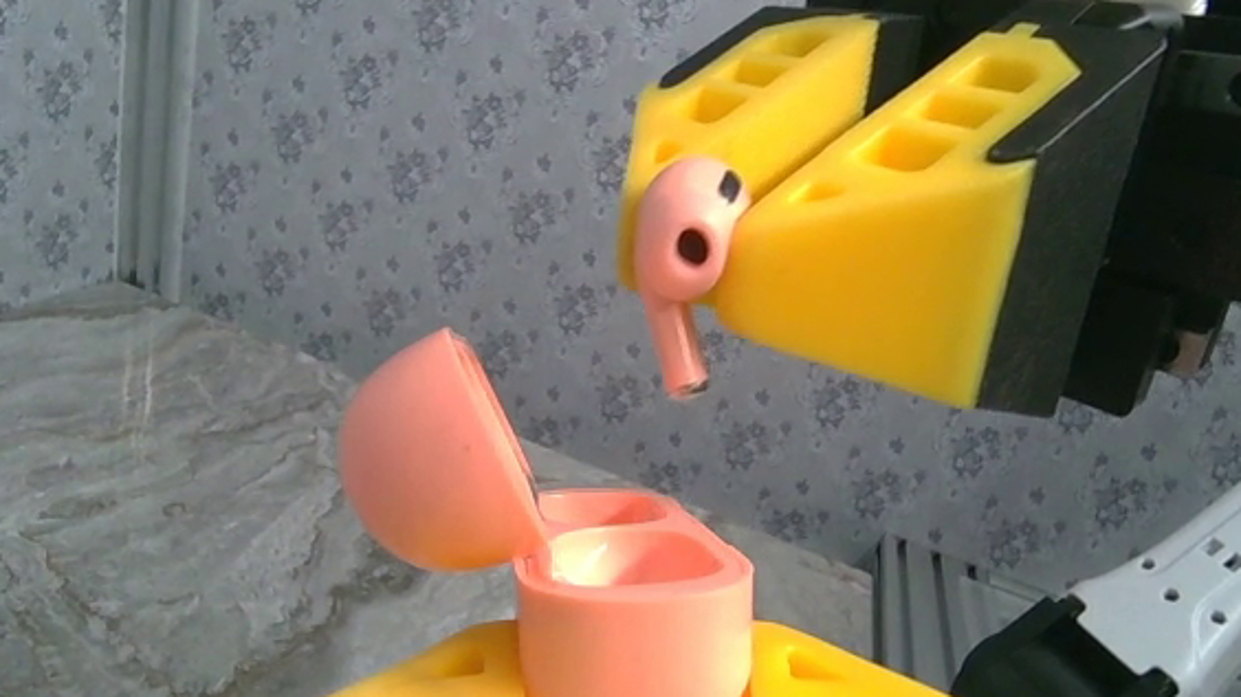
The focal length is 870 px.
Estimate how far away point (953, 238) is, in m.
0.107
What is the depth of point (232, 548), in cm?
50.8
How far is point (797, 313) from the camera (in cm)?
11.3
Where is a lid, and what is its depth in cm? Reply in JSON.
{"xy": [436, 471], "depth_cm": 6.8}
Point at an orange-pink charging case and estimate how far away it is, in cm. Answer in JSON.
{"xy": [632, 596], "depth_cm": 6.9}
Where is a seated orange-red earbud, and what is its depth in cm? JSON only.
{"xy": [694, 203], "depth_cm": 10.8}
